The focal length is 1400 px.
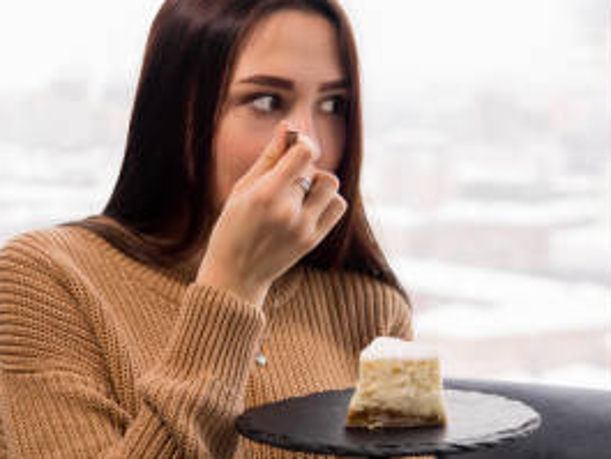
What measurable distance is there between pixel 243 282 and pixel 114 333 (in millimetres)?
167

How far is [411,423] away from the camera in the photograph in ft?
4.08

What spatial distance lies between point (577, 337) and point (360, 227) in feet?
2.00

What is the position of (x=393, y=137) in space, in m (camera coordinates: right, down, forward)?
(0.14, -0.15, 2.22)

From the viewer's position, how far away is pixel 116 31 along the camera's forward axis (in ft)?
7.97

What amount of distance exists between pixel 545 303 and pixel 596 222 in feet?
0.49

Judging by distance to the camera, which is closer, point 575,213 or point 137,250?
point 137,250

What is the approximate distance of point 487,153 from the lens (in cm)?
215

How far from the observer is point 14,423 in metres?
1.35

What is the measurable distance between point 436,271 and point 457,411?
0.88 meters

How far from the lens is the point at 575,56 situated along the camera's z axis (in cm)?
208

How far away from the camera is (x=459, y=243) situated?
2.19m

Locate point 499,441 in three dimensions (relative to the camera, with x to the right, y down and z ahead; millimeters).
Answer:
(161, 176, 1166)

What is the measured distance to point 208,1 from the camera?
1.49 metres

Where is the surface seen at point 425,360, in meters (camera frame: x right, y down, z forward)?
(0.11, 0.12, 1.27)

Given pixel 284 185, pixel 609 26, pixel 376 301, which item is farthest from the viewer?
pixel 609 26

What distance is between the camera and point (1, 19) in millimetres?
2512

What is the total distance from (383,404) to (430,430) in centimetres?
5

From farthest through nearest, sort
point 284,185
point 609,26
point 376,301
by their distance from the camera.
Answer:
point 609,26, point 376,301, point 284,185

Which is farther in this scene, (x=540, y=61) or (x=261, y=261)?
(x=540, y=61)

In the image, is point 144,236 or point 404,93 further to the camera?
point 404,93

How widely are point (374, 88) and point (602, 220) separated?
411 millimetres

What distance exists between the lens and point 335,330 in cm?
163
